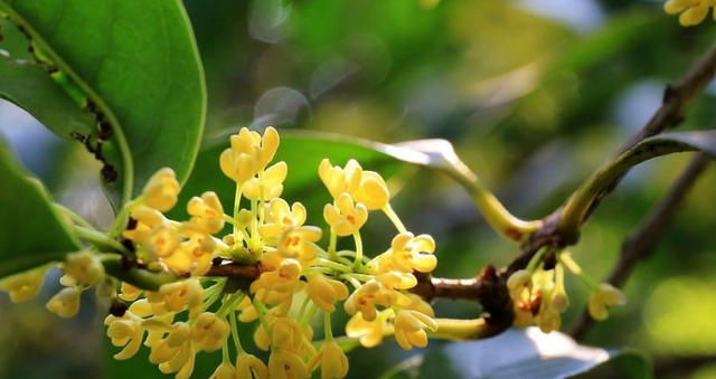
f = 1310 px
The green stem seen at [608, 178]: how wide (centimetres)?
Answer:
0.2 centimeters
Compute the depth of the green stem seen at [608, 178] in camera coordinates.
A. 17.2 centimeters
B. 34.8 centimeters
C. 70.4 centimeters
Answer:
A
